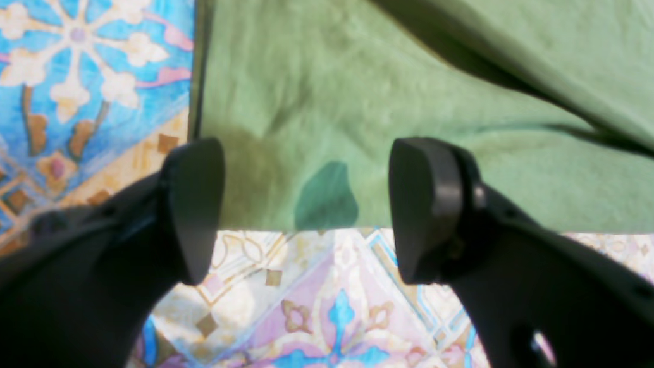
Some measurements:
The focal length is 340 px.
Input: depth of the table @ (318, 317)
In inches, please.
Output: 6.5 in.
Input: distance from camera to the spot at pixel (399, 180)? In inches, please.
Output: 4.1 in.
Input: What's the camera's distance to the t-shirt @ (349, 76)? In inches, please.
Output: 6.6 in.
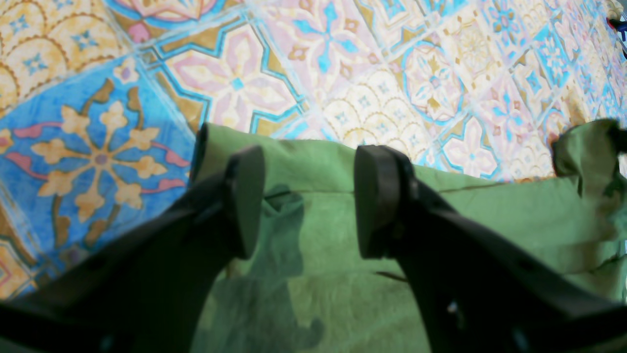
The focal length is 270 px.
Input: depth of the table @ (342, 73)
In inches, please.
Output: 8.7 in.
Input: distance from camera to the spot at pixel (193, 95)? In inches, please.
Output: 6.7 in.
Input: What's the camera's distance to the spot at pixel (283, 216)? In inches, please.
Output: 6.5 in.
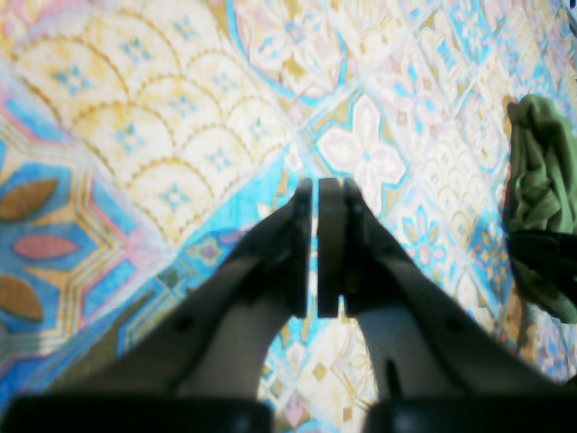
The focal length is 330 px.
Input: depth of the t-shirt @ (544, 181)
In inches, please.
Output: 13.3 in.
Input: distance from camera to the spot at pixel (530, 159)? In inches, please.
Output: 14.1 in.
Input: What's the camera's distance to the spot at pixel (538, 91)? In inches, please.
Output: 18.2 in.
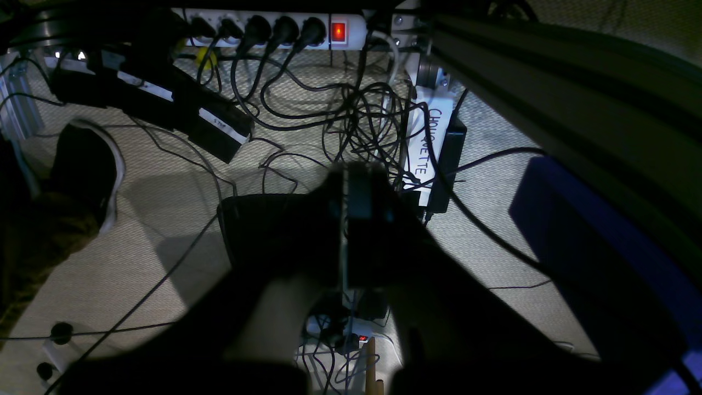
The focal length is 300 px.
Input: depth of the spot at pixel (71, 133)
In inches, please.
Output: 24.0 in.
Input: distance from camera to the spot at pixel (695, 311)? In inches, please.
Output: 3.8 in.
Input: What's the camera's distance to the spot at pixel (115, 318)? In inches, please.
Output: 36.6 in.
